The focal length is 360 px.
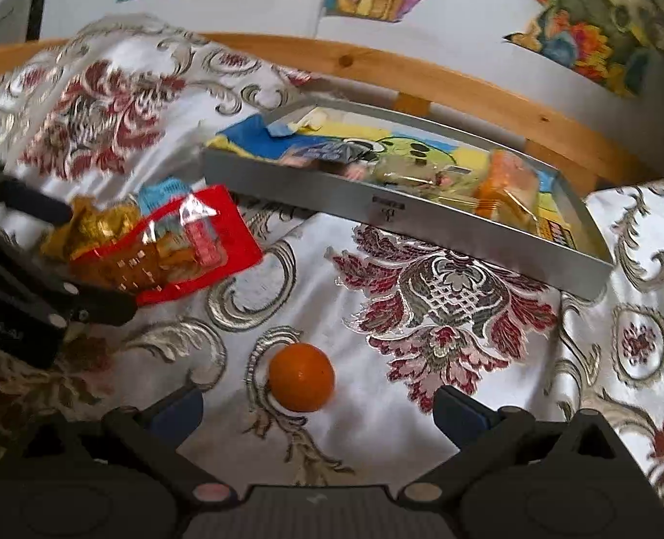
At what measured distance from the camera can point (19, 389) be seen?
0.132 meters

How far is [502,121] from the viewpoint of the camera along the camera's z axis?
0.419m

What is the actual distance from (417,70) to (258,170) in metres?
0.306

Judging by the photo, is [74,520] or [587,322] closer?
[74,520]

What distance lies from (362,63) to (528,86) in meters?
0.254

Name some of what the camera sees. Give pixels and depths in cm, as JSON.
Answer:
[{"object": "orange packet", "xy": [508, 187], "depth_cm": 25.1}, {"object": "grey metal tray", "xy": [411, 212], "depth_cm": 24.9}, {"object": "small orange", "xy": [300, 376], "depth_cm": 17.5}, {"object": "wooden bed rail", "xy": [411, 76], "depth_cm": 43.8}]

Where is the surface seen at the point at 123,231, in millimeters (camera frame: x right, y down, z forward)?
(-154, -31, 235)

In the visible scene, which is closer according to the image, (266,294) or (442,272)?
(266,294)

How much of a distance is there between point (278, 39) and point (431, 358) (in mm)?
509

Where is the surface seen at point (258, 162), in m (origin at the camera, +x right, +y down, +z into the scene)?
(-0.057, -0.085, 0.270)

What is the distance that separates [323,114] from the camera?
1.535ft

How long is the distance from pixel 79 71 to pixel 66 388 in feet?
1.130

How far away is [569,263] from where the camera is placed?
221mm

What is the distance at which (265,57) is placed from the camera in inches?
19.19

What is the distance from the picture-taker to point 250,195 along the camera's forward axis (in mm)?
297

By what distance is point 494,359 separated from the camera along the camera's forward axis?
0.659 feet

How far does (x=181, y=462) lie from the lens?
6.1 cm

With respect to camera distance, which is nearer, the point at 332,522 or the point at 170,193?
the point at 332,522
